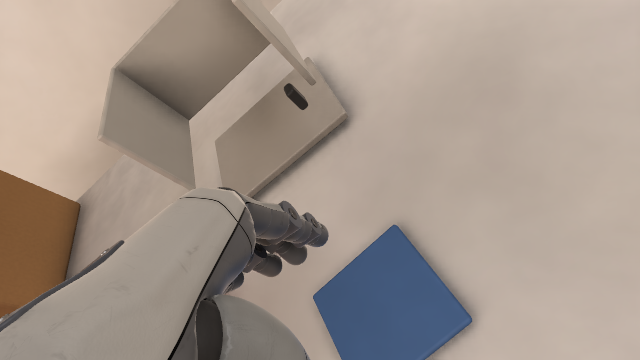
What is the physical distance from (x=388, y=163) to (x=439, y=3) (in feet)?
0.553

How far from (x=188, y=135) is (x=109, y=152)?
0.639 meters

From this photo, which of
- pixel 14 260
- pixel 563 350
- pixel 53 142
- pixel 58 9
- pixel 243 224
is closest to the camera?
pixel 243 224

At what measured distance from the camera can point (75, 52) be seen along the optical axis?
75.8cm

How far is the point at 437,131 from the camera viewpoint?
0.928ft

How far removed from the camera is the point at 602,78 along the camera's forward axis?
229 millimetres

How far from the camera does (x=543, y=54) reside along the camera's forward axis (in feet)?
0.855

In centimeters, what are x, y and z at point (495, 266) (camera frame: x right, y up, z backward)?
(9.9, -4.9, -21.4)

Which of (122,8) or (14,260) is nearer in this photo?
(14,260)

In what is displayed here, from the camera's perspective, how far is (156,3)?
2.442 feet

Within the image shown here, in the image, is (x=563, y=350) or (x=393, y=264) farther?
(x=393, y=264)

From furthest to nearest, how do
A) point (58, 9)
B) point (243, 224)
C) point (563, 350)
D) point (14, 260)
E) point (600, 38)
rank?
1. point (58, 9)
2. point (14, 260)
3. point (600, 38)
4. point (563, 350)
5. point (243, 224)

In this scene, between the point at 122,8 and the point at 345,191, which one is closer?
the point at 345,191

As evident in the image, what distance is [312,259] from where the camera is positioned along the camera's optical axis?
29.6 cm

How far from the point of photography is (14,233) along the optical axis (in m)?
0.529

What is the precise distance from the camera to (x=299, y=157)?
1.171ft

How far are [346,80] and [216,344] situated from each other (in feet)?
1.063

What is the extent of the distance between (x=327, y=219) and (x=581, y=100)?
0.614 ft

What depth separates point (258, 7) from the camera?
1.031 ft

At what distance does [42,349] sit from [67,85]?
35.41 inches

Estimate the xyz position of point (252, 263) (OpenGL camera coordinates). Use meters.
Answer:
(-0.038, -0.047, -0.213)

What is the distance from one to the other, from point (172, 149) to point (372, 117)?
0.610 ft

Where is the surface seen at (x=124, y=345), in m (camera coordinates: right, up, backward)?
(-0.036, -0.031, -0.071)
